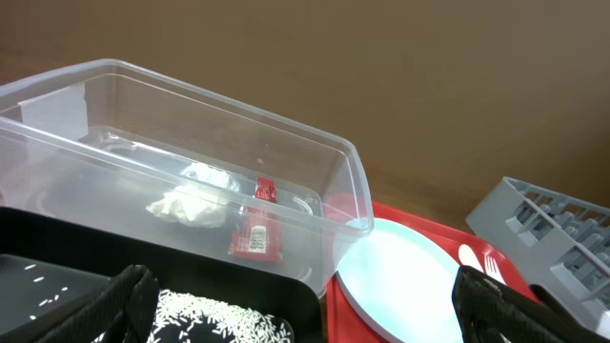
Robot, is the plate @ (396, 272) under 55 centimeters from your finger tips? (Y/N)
Y

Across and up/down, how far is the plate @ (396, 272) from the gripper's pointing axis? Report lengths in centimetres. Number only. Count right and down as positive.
(10.9, 19.8)

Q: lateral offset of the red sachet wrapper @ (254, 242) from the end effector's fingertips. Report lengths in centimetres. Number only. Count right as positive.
-4.2

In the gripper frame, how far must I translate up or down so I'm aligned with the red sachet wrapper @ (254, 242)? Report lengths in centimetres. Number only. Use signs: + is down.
9.4

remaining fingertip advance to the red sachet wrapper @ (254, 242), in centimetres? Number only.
13.5

